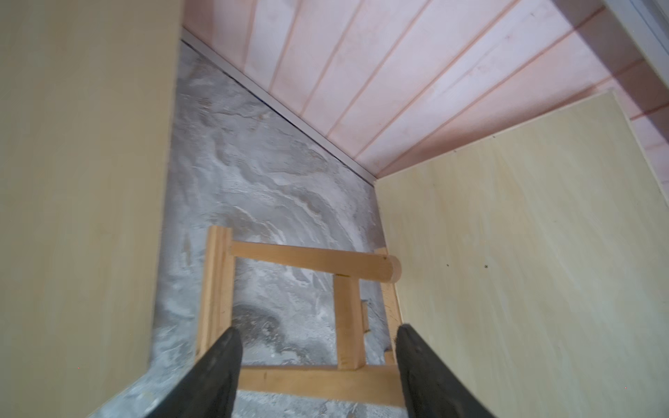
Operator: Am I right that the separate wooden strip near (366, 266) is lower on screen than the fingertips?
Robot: No.
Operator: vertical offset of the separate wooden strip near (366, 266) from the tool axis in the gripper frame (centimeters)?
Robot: It's 2.9 centimeters down.
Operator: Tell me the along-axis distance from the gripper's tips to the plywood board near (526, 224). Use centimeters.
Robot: About 19.6 centimeters along the axis.
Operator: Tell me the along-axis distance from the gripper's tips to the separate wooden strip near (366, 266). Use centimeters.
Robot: About 7.8 centimeters along the axis.
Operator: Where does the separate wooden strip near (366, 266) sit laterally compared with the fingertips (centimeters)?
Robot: Close to 3.3 centimeters to the right.
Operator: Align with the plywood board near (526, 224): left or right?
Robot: Right, as far as I can tell.
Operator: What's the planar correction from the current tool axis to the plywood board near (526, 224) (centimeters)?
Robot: You'd move 25.9 centimeters to the right and 6.4 centimeters down.
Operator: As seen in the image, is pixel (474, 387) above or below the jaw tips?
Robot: In the image, pixel (474, 387) is below the jaw tips.
